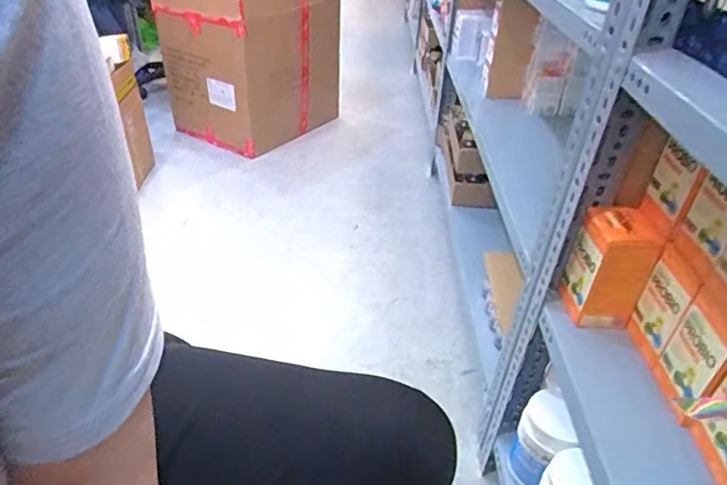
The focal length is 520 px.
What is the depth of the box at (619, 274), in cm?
66.6
